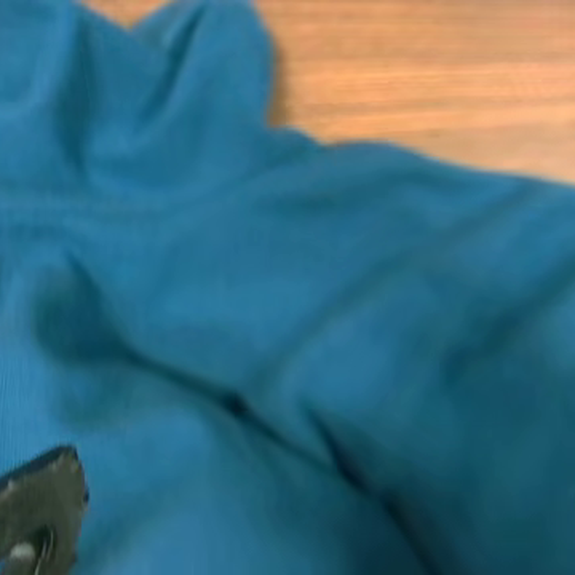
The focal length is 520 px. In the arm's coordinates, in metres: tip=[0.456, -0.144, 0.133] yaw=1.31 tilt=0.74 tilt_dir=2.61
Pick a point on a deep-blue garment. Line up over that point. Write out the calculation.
Deep-blue garment: at (334, 336)
Going straight down, the gripper lands at: (261, 441)
Offset right in the picture ≈ 0.034 m
Offset up in the picture ≈ 0.048 m
Picture right, in the arm's axes = (cos(yaw), sin(yaw)) = (cos(1.31), sin(1.31)) = (0.258, 0.966)
Picture up, in the arm's axes = (-sin(yaw), cos(yaw)) = (-0.966, 0.258)
Move = offset right · picture right + offset up · picture up = 0.034 · (0.258, 0.966) + 0.048 · (-0.966, 0.258) = (-0.038, 0.045) m
Goal = tip + move = (0.456, -0.144) + (-0.038, 0.045) = (0.418, -0.099) m
Distance to move = √((-0.038)² + 0.045²) = 0.059 m
Lined up already (within 0.02 m)? 0.059 ≥ 0.02, so no
